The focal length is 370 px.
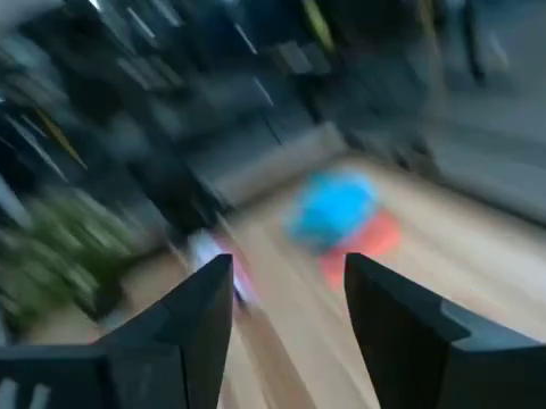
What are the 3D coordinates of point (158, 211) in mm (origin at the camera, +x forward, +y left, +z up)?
(680, 215, -14)

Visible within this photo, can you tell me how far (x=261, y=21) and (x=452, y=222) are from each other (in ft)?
10.320

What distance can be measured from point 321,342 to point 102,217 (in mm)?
380

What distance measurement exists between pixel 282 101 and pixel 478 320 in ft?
11.552

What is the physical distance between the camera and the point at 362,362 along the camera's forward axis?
38.4 centimetres

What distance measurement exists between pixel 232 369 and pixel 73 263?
0.264 meters

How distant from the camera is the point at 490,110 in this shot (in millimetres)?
2702

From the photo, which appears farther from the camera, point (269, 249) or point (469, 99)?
point (469, 99)

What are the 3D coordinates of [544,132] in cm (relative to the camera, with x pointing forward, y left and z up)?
(221.2, -160.1, 42.7)

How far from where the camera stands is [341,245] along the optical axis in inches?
21.81

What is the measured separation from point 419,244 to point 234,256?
29.9cm

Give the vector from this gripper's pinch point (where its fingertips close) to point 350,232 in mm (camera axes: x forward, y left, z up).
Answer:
(450, -111, -24)

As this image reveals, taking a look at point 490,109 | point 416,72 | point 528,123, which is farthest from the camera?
point 416,72

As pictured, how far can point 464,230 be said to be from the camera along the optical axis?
500 mm

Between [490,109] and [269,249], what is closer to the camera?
[269,249]

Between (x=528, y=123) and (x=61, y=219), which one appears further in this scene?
(x=528, y=123)

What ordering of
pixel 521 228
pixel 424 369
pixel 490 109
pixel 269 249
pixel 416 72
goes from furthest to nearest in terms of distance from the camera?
1. pixel 416 72
2. pixel 490 109
3. pixel 269 249
4. pixel 521 228
5. pixel 424 369

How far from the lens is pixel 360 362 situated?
0.384 m

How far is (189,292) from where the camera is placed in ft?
0.248

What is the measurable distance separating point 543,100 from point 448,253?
273.8cm

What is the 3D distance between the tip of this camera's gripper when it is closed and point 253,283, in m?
0.460

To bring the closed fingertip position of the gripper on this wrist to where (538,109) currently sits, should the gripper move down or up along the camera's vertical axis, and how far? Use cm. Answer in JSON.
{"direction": "up", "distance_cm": 64.5}

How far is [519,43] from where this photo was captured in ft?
11.504

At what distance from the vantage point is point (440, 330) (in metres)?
0.063

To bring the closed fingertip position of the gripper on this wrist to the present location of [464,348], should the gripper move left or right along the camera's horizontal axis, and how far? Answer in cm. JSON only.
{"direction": "right", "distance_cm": 2.3}

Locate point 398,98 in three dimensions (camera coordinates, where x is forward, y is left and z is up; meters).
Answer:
(3.437, -1.160, 0.986)

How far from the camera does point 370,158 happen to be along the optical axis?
2.560ft
